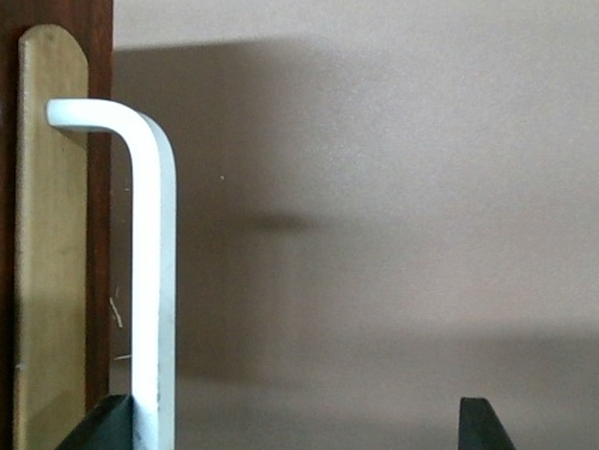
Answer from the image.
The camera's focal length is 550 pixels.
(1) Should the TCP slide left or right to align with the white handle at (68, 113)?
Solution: The answer is left.
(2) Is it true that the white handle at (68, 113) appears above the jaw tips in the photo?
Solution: Yes.
